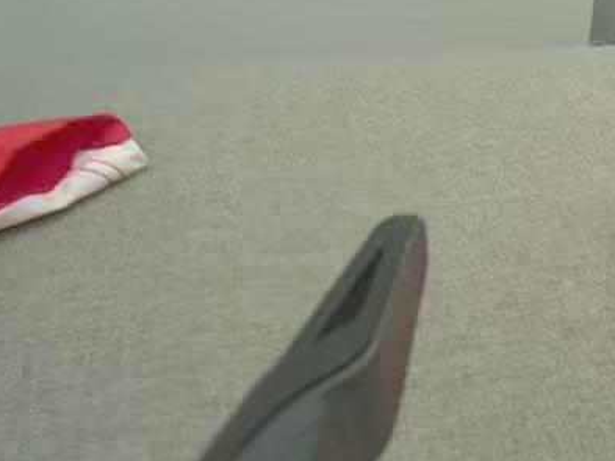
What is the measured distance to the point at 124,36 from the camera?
0.757 meters

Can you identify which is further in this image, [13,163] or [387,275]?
[13,163]

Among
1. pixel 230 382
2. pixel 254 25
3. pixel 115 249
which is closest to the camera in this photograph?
pixel 230 382

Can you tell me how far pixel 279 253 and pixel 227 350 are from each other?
48 mm

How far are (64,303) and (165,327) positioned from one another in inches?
1.49

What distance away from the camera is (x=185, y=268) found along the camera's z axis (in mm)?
295

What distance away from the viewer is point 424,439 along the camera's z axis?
0.727 feet

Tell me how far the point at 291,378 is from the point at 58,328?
0.685 ft

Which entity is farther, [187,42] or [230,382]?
[187,42]

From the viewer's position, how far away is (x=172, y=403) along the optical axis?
0.809ft

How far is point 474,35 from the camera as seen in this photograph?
74.9 cm

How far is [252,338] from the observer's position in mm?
263

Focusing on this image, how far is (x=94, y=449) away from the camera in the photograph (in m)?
0.238

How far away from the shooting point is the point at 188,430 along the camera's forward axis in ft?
0.782

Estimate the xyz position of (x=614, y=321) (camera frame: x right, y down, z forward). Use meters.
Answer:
(0.101, 0.031, 0.244)

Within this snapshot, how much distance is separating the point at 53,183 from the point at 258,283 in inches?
3.94

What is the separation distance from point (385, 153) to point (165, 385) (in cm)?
14.4

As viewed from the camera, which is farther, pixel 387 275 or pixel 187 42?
pixel 187 42

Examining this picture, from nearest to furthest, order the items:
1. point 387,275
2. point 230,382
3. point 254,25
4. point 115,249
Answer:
point 387,275, point 230,382, point 115,249, point 254,25

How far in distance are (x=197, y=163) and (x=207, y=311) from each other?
0.097 meters

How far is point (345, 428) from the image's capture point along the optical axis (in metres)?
0.083

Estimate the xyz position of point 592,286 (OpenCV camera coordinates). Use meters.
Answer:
(0.099, 0.021, 0.259)

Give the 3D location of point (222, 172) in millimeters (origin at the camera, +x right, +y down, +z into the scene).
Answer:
(-33, -25, 345)
